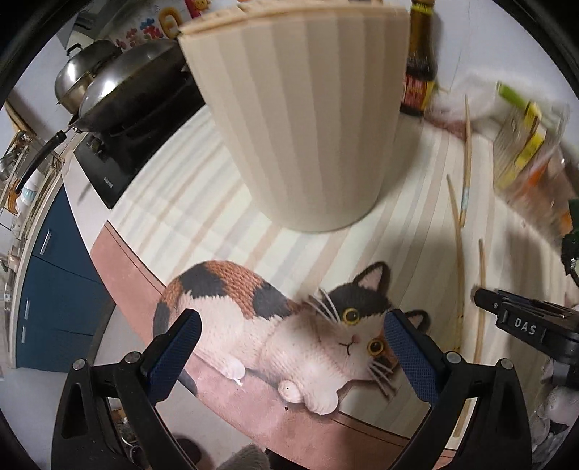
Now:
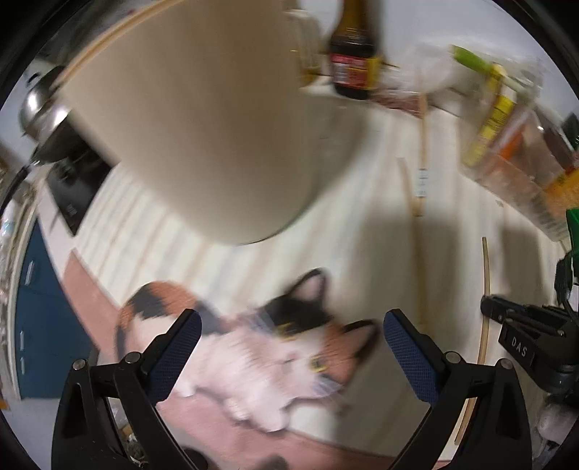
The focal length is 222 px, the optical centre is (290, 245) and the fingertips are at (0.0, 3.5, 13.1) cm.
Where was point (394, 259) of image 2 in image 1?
[441, 260]
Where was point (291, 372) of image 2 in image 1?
[349, 356]
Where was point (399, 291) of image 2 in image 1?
[444, 286]
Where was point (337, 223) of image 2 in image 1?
[396, 224]
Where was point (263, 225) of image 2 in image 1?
[336, 218]
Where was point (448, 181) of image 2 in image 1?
[483, 199]
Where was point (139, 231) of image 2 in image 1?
[195, 209]
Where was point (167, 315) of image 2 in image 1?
[223, 295]
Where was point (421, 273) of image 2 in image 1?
[461, 274]
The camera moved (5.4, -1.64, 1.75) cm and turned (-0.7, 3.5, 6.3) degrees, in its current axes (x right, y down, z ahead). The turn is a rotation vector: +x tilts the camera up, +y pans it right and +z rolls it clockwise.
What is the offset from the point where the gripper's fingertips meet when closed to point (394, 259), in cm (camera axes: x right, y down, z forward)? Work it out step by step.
Match in image 1: (441, 260)
Lens distortion: too large to triangulate
Estimated depth ~ 19.1 cm
Right of the camera ~ 9.7 cm
Down from the camera ~ 1.2 cm
Offset = (right, down, depth) - fingertips = (9.7, 1.2, 19.1) - (0.0, 3.5, 13.1) = (9.7, -2.3, 6.0) cm
Would closing now pinch that exact spot? no
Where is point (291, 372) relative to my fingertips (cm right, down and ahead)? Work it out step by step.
Match in image 1: (349, 356)
Lens distortion: too large to triangulate
Estimated depth ~ 17.0 cm
Right of the camera ~ 0.0 cm
Down from the camera ~ 11.0 cm
Offset = (right, down, depth) - fingertips = (0.0, 11.0, 17.0) - (0.0, 3.5, 13.1) = (0.0, 7.5, 3.9) cm
Would closing now pinch that exact spot? no
